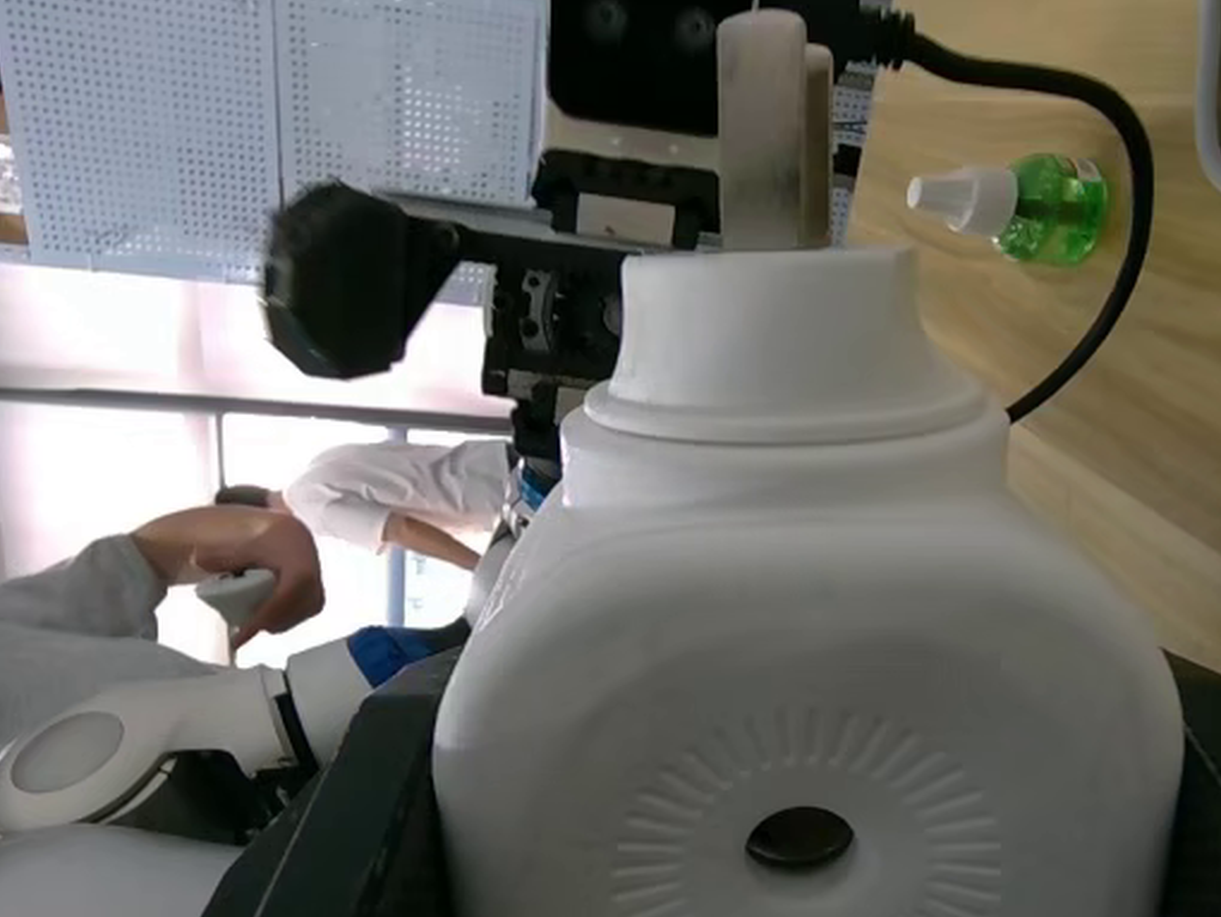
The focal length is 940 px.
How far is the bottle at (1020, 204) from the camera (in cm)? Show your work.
True size ≈ 7.6 cm
Edges: (911, 190), (1105, 216)
Size in pixels = √((1105 - 911)² + (216 - 190)²) = 196 px
Depth = focal length × true size / size in pixels = 940 × 7.6 / 196 = 36.4 cm
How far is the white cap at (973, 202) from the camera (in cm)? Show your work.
True size ≈ 4.3 cm
Edges: (908, 202), (1016, 202)
Size in pixels = 1016 - 908 = 108 px
Depth = focal length × true size / size in pixels = 940 × 4.3 / 108 = 37.4 cm
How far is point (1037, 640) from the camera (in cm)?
6.4
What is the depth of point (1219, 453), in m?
0.290
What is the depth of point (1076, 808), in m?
0.069
